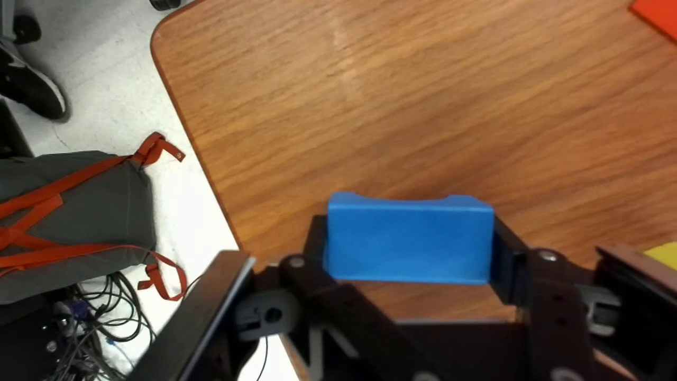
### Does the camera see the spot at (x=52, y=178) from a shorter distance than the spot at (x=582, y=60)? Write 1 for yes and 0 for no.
0

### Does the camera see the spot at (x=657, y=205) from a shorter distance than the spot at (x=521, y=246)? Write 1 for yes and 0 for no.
0

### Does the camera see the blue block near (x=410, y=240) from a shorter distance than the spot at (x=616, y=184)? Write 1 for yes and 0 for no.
1

